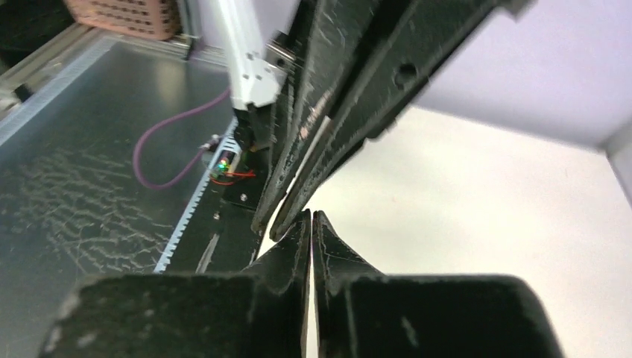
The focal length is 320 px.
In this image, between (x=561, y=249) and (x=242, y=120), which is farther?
(x=561, y=249)

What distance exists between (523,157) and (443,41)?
719 millimetres

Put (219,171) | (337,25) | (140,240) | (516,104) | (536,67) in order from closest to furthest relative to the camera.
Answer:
1. (337,25)
2. (140,240)
3. (219,171)
4. (536,67)
5. (516,104)

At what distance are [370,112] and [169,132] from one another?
1.863 feet

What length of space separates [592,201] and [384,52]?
2.521ft

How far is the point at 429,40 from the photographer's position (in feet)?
0.358

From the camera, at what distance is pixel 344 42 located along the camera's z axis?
0.364 feet

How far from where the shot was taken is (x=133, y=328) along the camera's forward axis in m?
0.031

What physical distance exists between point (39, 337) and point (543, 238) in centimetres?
77.4

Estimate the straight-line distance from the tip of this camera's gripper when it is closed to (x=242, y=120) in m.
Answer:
0.354

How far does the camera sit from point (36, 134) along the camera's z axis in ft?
1.832

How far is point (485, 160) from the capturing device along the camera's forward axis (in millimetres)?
677

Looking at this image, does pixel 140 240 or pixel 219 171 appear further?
pixel 219 171

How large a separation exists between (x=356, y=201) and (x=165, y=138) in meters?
0.369

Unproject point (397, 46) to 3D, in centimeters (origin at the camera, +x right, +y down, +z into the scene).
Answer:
(2.9, -4.6, 11.1)

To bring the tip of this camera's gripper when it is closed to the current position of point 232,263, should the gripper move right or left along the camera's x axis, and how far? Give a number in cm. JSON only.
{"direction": "left", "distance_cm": 11.8}

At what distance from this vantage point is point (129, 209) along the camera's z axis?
0.497m

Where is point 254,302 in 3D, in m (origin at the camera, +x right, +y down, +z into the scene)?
(-0.006, 0.013, 0.033)

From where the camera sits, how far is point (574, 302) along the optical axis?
0.511 meters

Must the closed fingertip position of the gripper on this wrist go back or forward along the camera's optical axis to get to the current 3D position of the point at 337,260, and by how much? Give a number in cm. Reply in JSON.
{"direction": "back", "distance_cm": 6.2}

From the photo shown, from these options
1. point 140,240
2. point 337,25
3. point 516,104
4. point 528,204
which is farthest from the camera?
point 516,104

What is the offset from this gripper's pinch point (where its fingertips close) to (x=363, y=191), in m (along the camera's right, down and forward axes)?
(0.090, 0.004, 0.437)

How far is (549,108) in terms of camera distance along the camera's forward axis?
2.397 ft

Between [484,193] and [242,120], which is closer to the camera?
[242,120]

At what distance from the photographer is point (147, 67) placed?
705mm

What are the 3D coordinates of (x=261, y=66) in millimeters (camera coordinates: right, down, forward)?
(-73, -157, 443)

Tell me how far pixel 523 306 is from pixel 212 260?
480 millimetres
